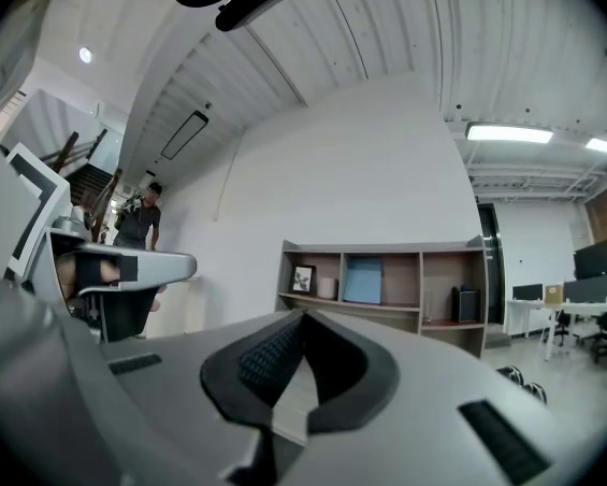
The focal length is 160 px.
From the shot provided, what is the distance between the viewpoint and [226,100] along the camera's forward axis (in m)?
1.365

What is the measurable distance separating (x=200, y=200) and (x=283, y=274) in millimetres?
1733

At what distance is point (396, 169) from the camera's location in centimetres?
75.0

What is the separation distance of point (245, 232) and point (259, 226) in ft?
0.485

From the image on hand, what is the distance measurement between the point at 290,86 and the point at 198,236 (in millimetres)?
1862

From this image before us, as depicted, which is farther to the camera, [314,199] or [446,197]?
[314,199]

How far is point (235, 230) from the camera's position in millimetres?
1276

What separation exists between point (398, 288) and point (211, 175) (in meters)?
2.311

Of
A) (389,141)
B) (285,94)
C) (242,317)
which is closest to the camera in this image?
(389,141)

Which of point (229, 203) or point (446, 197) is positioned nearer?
point (446, 197)

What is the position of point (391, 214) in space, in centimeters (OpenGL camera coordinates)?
(43.1, 13.6, -72.5)

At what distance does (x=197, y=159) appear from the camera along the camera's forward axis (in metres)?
2.428

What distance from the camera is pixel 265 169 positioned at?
1.288m

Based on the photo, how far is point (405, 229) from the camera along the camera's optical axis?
2.225 ft

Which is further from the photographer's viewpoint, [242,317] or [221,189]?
[221,189]

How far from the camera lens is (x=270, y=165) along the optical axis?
50.29 inches

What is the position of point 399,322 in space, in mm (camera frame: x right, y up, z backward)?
(407, -343, -602)

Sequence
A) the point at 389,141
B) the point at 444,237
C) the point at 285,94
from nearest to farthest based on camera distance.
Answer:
the point at 444,237, the point at 389,141, the point at 285,94

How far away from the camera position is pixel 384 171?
78.4 centimetres

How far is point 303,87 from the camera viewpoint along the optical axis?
3.531ft

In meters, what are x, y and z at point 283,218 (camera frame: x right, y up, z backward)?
(-0.135, 0.159, -1.053)

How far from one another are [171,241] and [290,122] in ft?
7.537

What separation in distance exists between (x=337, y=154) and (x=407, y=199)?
538 mm
